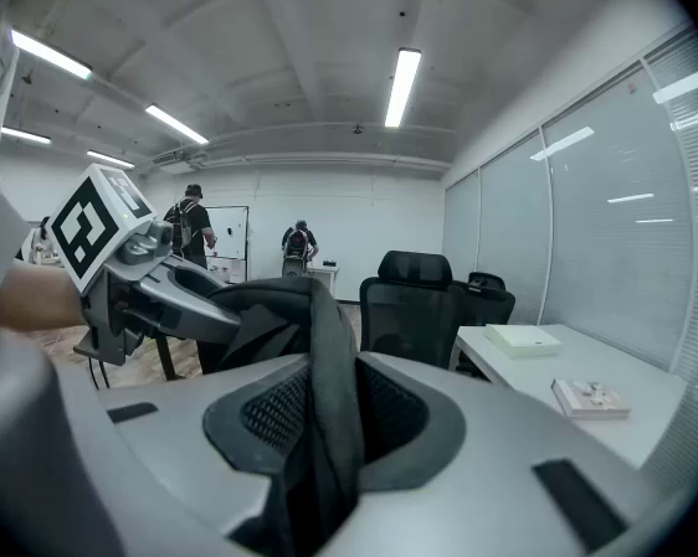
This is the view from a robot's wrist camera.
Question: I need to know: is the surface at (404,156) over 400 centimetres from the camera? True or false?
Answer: False.

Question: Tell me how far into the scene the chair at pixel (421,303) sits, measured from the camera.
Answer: 33.7 inches, roughly.

